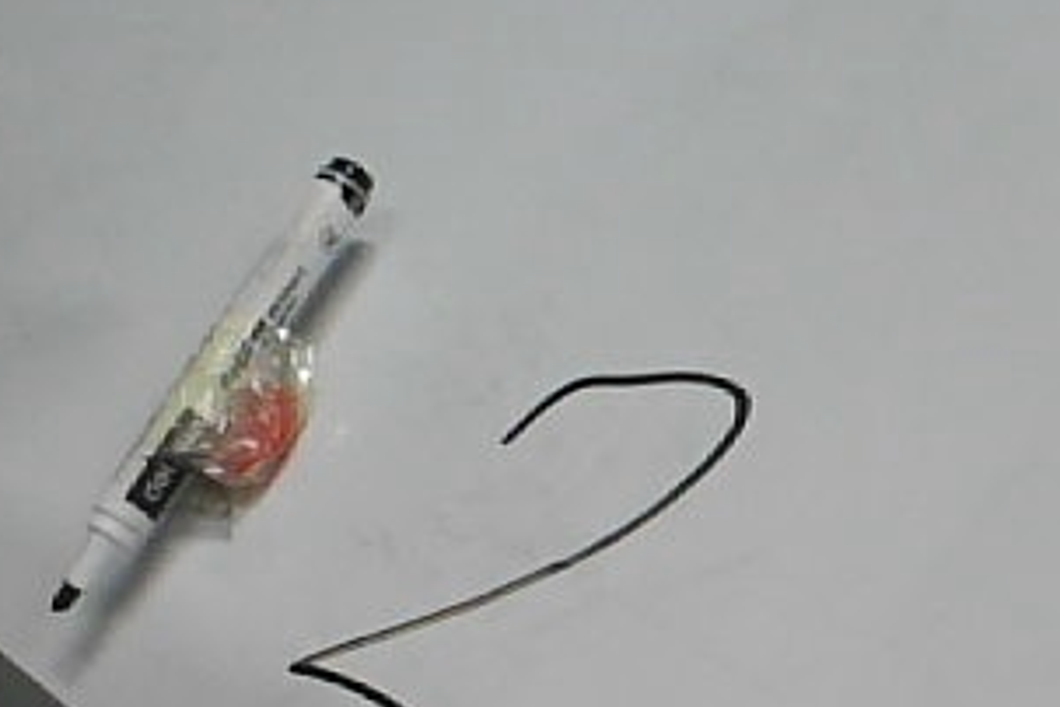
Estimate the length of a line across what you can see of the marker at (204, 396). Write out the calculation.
Real size ≈ 13.6 cm
Edges: (62, 612), (357, 165)
Apparent size = √((357 − 62)² + (612 − 165)²) = 536 px
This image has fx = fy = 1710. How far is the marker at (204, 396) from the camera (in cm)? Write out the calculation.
Depth = focal length × real size / apparent size = 1710 × 13.6 / 536 = 43.4 cm
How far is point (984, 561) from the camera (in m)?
0.32
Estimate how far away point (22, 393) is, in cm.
50.7
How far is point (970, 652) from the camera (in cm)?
31.2
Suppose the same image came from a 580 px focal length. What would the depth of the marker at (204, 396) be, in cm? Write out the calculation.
Depth = focal length × real size / apparent size = 580 × 13.6 / 536 = 14.7 cm
